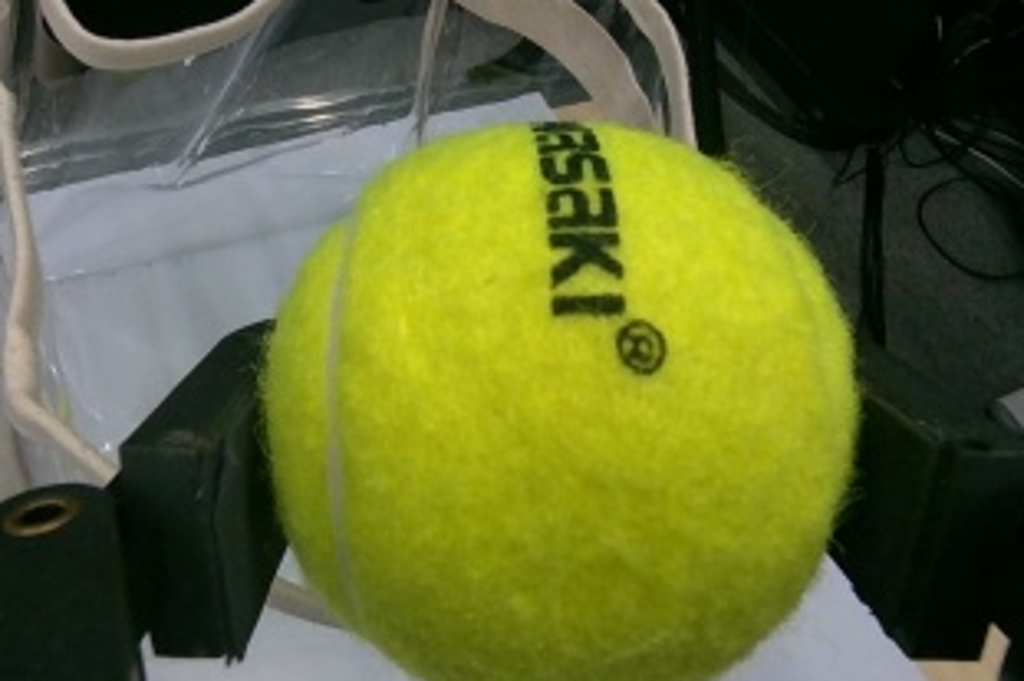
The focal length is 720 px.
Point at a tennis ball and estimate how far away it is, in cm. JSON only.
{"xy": [561, 396], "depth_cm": 6.1}
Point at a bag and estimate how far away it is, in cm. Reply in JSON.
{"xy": [182, 182], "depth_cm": 41.2}
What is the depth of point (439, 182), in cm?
7.4
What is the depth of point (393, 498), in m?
0.06
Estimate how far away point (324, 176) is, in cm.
44.0
